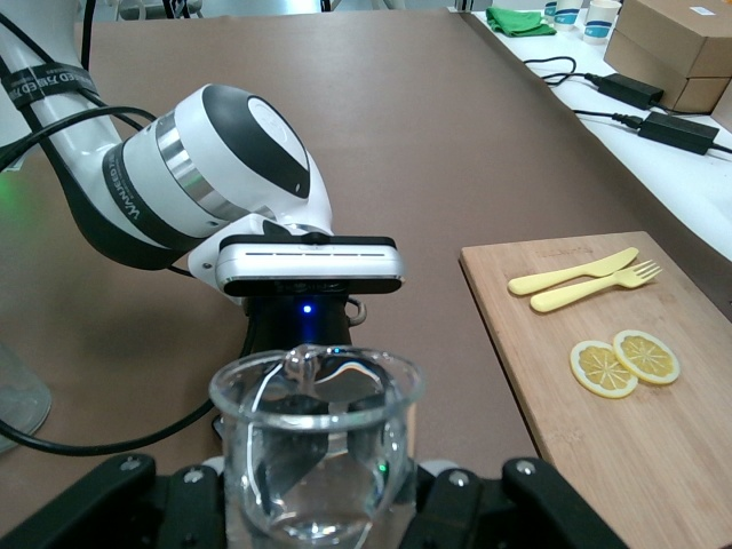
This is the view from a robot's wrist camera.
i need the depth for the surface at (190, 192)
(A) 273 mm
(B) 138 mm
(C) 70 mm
(A)
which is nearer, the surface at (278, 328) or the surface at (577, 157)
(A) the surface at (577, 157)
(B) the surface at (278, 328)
(B)
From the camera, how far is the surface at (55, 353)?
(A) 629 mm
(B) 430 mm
(B)
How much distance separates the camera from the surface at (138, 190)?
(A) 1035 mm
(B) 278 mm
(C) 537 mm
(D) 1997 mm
(B)
